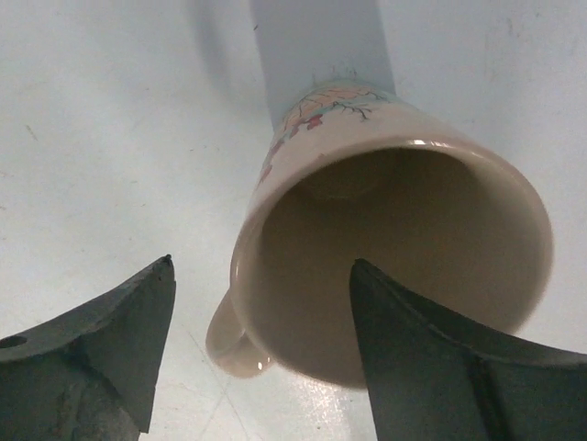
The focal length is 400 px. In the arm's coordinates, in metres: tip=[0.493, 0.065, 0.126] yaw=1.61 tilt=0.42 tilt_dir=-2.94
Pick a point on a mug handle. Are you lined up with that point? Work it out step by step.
Mug handle: pixel (237, 356)
Going straight down, the gripper lands at: (261, 265)
Gap right in the image: about -0.010 m
Gap up in the image: about -0.039 m
Image right, in the arm's axes = (cos(yaw), sin(yaw)) = (cos(1.61), sin(1.61)) = (-0.039, 0.999)
Image up, in the arm's axes = (-sin(yaw), cos(yaw)) = (-0.999, -0.039)
Move = gap right * image right + gap up * image up = -0.010 * (-0.039, 0.999) + (-0.039) * (-0.999, -0.039) = (0.039, -0.008) m
Target = tip + move = (0.493, 0.065) + (0.039, -0.008) = (0.532, 0.057) m
Distance to move = sqrt(0.039^2 + (-0.008)^2) = 0.040 m
Lined up (within 0.02 m)? 0.040 >= 0.02, so no
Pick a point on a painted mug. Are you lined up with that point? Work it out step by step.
Painted mug: pixel (382, 190)
Going straight down, the gripper lands at: (261, 265)
Gap right in the image: about 0.063 m
Gap up in the image: about -0.003 m
Image right, in the arm's axes = (cos(yaw), sin(yaw)) = (cos(1.61), sin(1.61)) = (-0.039, 0.999)
Image up, in the arm's axes = (-sin(yaw), cos(yaw)) = (-0.999, -0.039)
Move = gap right * image right + gap up * image up = 0.063 * (-0.039, 0.999) + (-0.003) * (-0.999, -0.039) = (0.001, 0.063) m
Target = tip + move = (0.493, 0.065) + (0.001, 0.063) = (0.494, 0.128) m
Distance to move = sqrt(0.001^2 + 0.063^2) = 0.063 m
Lined up (within 0.02 m)? 0.063 >= 0.02, so no
